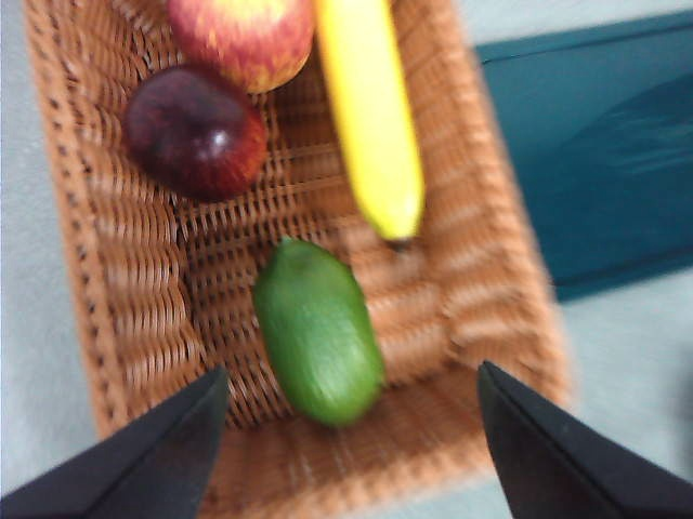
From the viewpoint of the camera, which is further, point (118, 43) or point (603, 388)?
point (603, 388)

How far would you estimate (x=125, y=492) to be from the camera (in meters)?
0.078

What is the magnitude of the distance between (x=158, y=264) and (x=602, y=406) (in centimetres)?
25.4

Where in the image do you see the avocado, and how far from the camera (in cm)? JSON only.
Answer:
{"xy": [318, 331], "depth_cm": 20.9}

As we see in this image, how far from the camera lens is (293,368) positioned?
21.1 cm

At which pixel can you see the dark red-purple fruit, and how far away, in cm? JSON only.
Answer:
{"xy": [194, 132], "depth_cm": 21.3}

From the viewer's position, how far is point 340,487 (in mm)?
197

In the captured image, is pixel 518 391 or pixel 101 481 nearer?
pixel 101 481

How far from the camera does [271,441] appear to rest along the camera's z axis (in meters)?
0.236

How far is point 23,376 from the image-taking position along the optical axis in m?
0.254

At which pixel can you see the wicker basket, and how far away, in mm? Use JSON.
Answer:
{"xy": [86, 269], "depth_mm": 204}

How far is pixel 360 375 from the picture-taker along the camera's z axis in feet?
0.693

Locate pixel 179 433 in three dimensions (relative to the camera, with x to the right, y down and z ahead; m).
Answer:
(-0.033, 0.033, 0.094)

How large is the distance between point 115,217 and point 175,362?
7.2 centimetres

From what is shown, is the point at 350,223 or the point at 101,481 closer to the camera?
the point at 101,481

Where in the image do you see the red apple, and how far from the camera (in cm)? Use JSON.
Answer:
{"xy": [243, 35], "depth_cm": 22.3}

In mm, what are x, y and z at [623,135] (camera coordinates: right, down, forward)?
(169, -79, 311)

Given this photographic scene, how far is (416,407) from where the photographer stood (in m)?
0.242

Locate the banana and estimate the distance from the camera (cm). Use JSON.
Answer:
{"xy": [371, 120], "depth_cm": 24.4}

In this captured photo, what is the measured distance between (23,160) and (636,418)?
1.226 ft

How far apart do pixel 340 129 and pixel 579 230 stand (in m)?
0.157

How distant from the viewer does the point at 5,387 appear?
0.252 m
